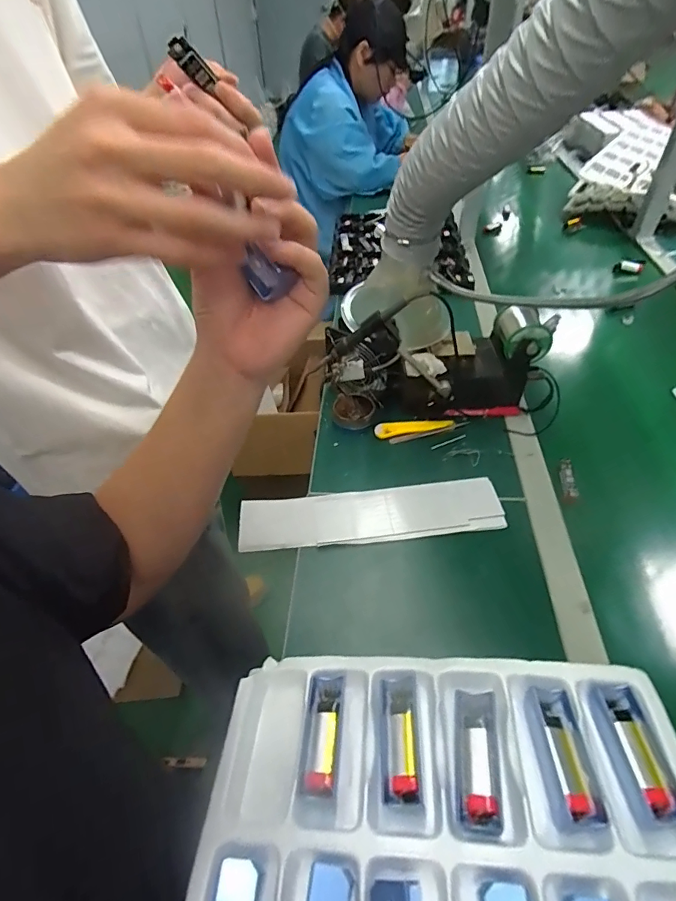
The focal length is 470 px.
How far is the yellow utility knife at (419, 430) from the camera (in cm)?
72.4
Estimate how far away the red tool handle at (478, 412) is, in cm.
74.0
